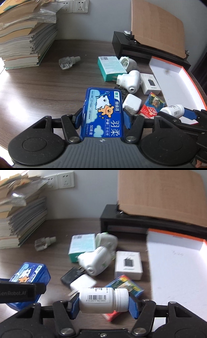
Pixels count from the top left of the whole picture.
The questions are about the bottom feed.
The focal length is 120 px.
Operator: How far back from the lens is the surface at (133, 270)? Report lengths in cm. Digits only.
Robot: 26.6
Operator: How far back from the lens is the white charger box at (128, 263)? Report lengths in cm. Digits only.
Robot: 28.4
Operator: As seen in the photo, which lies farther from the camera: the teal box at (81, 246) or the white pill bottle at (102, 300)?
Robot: teal box
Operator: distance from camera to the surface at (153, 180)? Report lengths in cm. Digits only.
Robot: 38.6
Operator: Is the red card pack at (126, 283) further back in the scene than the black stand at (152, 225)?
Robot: No
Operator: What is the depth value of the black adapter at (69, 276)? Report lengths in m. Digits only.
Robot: 0.261
